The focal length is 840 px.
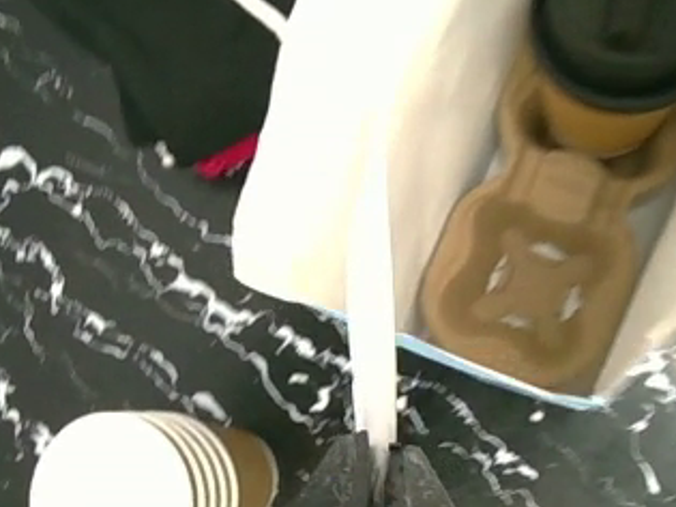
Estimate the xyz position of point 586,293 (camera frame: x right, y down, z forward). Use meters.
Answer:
(0.139, 0.022, 0.461)

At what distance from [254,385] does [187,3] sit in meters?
0.237

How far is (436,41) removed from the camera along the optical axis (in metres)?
0.371

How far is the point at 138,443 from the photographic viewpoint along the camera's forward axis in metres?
0.398

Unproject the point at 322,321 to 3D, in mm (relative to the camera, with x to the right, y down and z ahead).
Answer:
(-9, 43, 527)

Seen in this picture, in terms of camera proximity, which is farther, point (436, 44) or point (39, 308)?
point (39, 308)

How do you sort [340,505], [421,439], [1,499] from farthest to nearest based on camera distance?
1. [1,499]
2. [421,439]
3. [340,505]

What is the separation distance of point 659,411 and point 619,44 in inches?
8.24

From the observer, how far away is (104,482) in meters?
0.400

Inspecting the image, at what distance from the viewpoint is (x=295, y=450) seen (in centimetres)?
52.0

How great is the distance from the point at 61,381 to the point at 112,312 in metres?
0.061

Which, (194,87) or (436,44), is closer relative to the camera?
(436,44)

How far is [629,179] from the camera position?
0.443m

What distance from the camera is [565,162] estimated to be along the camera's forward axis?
0.450 meters

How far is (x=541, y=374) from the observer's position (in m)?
0.437

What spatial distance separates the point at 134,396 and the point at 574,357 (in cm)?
29.3

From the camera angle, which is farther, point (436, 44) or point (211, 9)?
point (211, 9)

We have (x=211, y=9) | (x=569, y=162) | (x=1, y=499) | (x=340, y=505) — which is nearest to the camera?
(x=340, y=505)

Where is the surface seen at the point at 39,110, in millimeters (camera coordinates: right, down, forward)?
(-209, -99, 619)

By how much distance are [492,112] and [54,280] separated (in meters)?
0.323

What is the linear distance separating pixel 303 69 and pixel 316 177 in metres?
0.035

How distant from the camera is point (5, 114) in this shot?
628 millimetres

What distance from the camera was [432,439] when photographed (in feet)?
1.621
